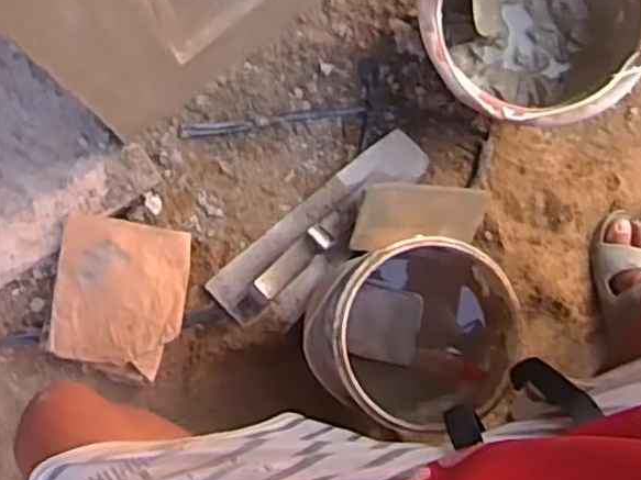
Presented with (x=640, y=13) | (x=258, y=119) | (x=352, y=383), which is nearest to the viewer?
(x=352, y=383)

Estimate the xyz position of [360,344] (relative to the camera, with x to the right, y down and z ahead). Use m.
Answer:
(0.038, 0.100, 0.739)

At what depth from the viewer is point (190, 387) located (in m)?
0.869

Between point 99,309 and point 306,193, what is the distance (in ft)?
0.867

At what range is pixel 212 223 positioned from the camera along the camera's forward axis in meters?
0.880

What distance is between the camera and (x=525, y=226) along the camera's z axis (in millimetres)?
913

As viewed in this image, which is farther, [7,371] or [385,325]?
[7,371]

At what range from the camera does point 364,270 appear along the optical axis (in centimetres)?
70.6

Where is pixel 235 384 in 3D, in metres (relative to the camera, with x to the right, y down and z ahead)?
(-0.094, 0.162, 0.858)

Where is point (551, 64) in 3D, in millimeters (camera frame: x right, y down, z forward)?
(267, -204, 894)

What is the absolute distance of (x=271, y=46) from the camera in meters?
0.886

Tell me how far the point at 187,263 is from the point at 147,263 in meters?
0.043

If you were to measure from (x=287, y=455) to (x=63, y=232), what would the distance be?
0.388 metres

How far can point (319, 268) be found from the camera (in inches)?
34.00

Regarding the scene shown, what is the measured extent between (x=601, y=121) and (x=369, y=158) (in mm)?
299

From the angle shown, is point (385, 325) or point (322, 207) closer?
point (385, 325)

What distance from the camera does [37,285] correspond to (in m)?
0.869

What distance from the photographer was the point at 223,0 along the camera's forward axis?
2.402 feet

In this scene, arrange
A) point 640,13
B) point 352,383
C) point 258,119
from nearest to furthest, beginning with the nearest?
point 352,383, point 640,13, point 258,119

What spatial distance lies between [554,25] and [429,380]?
0.440 m

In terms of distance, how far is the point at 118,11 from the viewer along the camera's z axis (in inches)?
21.75

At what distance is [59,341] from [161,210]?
18.0cm
